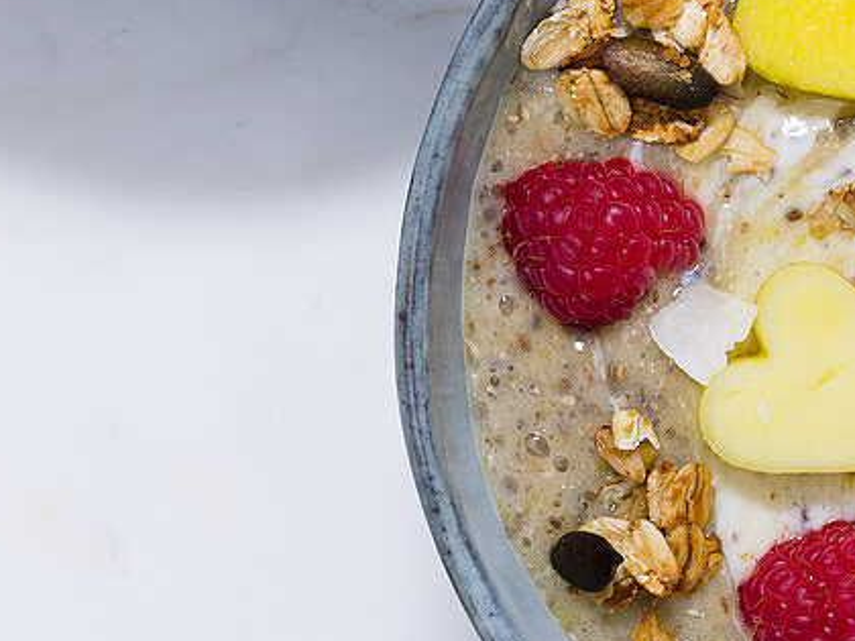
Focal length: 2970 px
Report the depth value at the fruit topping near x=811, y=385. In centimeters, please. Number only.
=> 33
